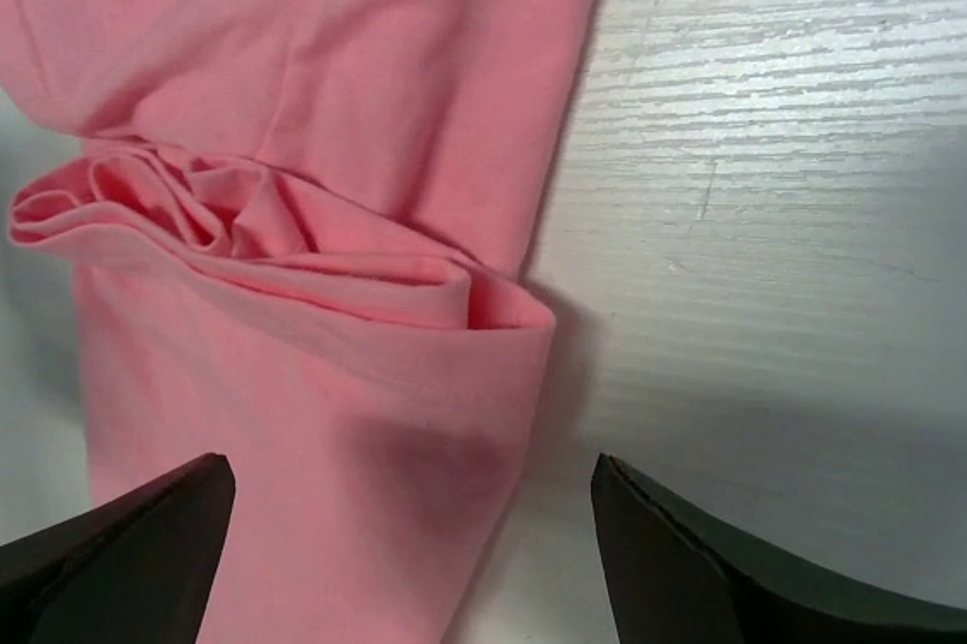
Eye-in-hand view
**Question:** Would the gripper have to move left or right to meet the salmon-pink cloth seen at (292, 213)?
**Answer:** Left

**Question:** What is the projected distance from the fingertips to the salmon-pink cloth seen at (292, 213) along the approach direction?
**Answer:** Roughly 7 cm

